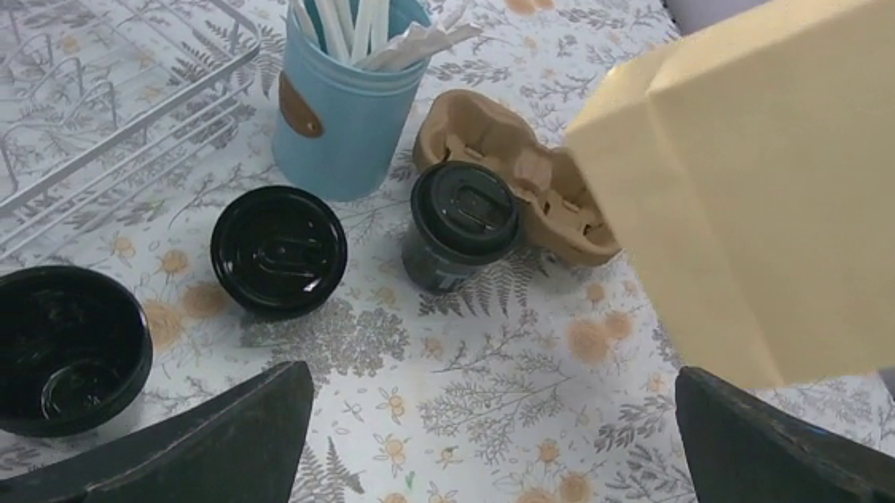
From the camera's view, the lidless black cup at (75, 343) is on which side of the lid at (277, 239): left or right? left
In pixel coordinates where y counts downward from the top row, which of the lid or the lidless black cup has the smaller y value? the lid
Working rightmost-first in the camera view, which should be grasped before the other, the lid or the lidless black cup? the lid
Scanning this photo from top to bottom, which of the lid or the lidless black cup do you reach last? the lidless black cup
